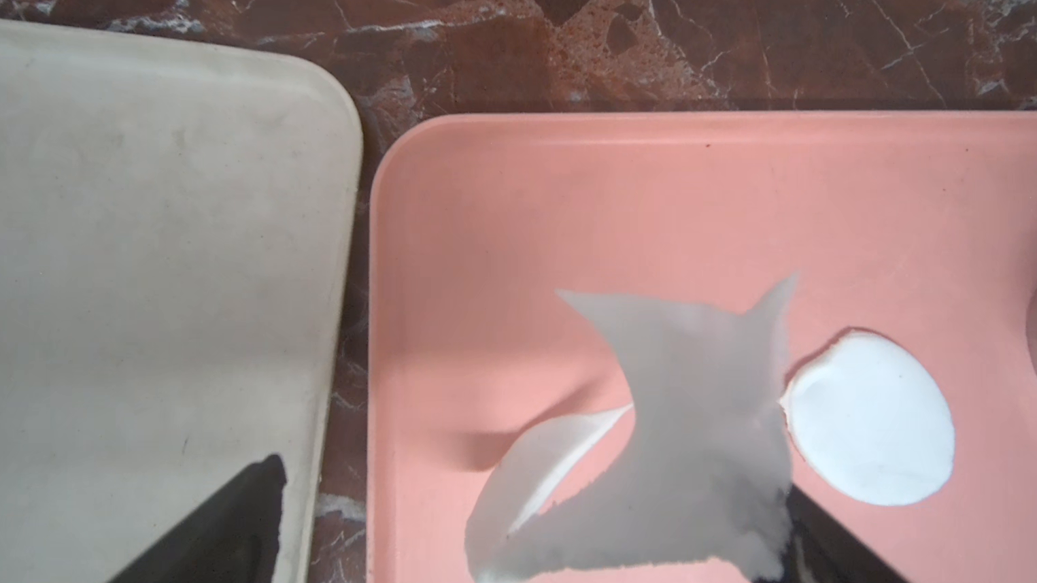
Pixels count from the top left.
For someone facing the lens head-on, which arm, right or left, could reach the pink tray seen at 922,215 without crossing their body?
left
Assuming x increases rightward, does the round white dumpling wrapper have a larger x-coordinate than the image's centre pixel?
yes
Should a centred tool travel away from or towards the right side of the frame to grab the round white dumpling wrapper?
towards
